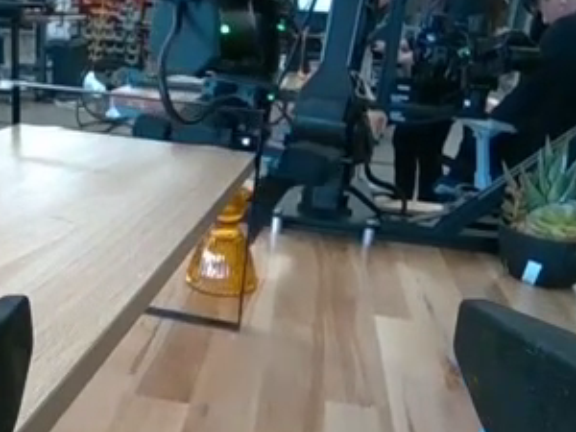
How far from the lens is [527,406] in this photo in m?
0.093

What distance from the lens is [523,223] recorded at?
686 millimetres

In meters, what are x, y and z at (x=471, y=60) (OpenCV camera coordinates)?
(0.502, -0.435, 1.848)

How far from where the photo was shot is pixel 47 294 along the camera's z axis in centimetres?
22.1

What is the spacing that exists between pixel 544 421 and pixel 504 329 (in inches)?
0.55

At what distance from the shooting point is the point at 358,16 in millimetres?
691

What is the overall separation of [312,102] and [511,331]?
625mm

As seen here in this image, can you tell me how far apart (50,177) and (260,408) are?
204 mm

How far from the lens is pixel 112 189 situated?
14.05 inches

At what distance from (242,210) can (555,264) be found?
325mm

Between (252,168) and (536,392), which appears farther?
(252,168)

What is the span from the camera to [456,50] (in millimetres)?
1953

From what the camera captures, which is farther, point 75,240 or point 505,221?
point 505,221

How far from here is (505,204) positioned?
0.726 m

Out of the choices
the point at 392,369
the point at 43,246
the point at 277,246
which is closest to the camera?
the point at 43,246

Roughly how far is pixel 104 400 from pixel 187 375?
2.56 inches

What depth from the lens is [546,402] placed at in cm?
8.9

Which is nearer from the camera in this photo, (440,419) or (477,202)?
(440,419)

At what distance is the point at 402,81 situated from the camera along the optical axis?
2.177 m

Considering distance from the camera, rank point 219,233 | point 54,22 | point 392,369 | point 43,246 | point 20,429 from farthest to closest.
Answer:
1. point 54,22
2. point 219,233
3. point 392,369
4. point 43,246
5. point 20,429

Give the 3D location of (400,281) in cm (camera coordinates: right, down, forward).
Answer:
(11.0, 6.7, 65.4)

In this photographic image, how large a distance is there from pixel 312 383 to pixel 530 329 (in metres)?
0.377

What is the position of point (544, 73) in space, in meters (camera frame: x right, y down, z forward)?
(0.656, -0.369, 1.745)
